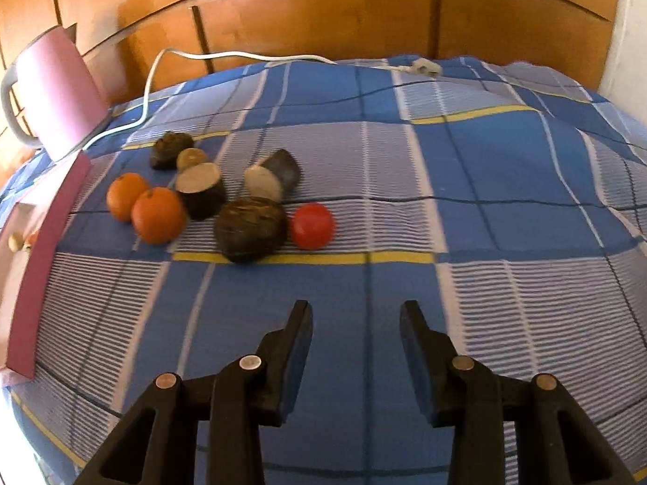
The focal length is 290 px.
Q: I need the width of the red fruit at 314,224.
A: 2.4 cm
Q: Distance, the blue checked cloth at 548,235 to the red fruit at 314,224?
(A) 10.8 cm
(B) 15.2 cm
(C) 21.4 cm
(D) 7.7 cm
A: (B) 15.2 cm
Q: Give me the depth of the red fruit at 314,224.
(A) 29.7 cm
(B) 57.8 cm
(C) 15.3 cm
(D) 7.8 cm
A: (C) 15.3 cm
